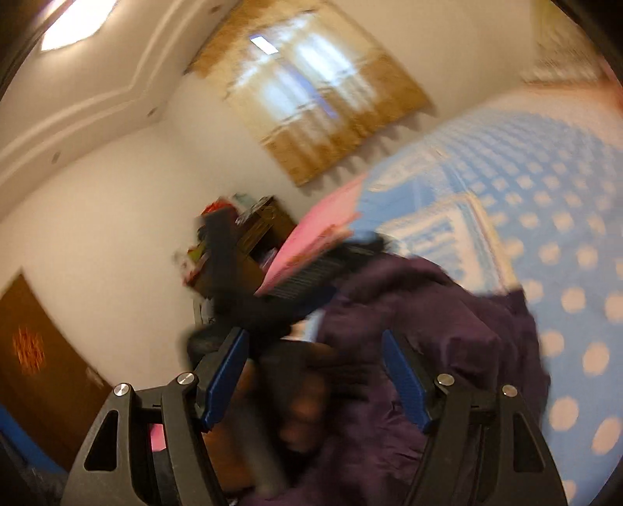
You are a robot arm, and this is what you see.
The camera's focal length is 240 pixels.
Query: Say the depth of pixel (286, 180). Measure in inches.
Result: 92.0
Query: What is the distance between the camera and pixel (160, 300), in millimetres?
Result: 1748
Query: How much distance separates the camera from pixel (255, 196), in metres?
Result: 2.577
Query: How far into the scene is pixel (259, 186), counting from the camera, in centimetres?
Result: 248.1
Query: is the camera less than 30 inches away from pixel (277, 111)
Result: no
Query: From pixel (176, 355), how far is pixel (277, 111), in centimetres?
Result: 231.6
